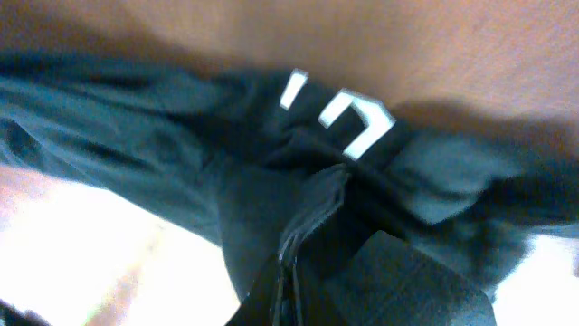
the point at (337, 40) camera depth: 22.0 centimetres
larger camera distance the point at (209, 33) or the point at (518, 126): the point at (209, 33)
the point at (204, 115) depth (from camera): 27.5 centimetres
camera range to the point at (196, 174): 28.6 centimetres
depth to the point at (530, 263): 21.0 centimetres
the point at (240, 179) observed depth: 26.2 centimetres
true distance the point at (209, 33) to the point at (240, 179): 13.1 centimetres
